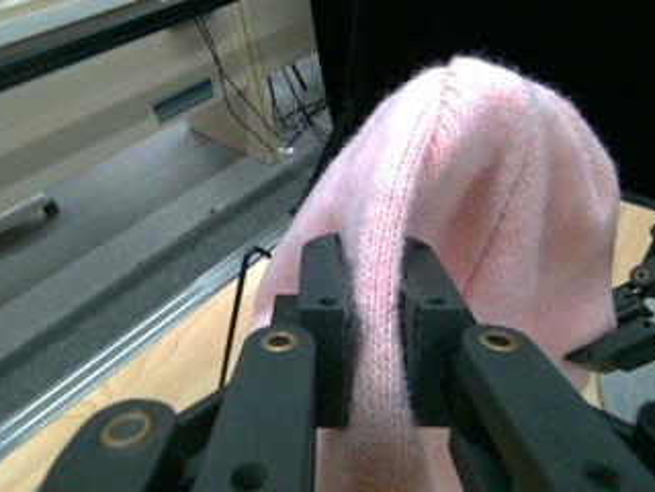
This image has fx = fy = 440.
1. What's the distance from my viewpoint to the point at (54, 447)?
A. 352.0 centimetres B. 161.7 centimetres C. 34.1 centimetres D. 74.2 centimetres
C
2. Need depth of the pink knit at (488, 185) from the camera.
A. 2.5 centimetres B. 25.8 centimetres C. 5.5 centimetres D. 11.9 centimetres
D
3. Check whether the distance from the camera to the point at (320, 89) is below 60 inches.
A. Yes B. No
B
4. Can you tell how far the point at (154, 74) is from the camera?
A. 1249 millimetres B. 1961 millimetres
A
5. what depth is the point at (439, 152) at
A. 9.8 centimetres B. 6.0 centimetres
A
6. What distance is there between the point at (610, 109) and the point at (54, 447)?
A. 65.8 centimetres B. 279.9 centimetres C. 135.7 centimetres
C
